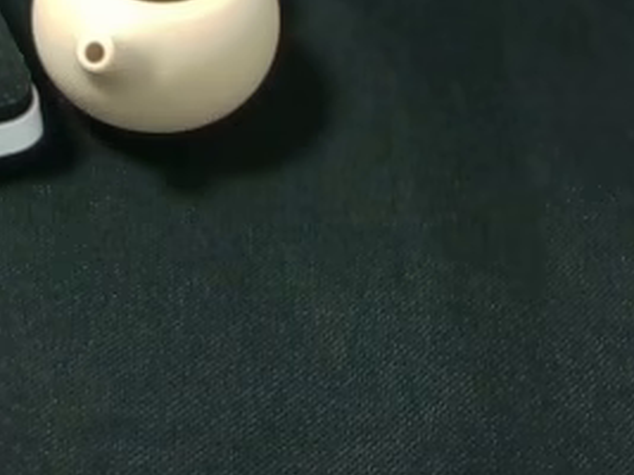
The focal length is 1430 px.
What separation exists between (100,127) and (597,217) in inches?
7.10

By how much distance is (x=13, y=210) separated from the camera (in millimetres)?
484

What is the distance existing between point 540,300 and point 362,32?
14.2 centimetres

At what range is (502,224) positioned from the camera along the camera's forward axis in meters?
0.502

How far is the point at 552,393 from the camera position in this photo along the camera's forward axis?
1.495ft

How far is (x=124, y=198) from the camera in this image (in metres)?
0.492

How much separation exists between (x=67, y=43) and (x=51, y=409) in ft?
0.410

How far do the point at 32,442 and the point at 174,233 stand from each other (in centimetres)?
9.2

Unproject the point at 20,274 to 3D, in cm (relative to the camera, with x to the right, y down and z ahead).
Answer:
(-9.7, 1.2, 46.7)

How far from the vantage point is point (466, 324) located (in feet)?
1.546

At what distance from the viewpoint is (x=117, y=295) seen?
0.465 m

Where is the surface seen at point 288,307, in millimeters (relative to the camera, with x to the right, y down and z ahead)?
(-9, 23, 469)

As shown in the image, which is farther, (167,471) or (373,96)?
(373,96)

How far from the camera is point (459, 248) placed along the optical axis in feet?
1.616

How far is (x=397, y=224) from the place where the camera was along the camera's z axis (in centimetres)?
49.7

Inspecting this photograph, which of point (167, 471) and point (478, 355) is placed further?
point (478, 355)

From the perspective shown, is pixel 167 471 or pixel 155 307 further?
pixel 155 307

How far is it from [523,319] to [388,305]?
0.148 ft

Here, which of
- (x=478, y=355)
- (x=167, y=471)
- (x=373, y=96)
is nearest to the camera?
(x=167, y=471)

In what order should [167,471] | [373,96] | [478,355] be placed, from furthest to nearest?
[373,96] → [478,355] → [167,471]

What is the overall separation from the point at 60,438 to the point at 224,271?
0.081 metres

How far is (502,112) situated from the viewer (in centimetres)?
53.9

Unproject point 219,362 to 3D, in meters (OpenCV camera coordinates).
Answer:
(-0.031, 0.039, 0.452)
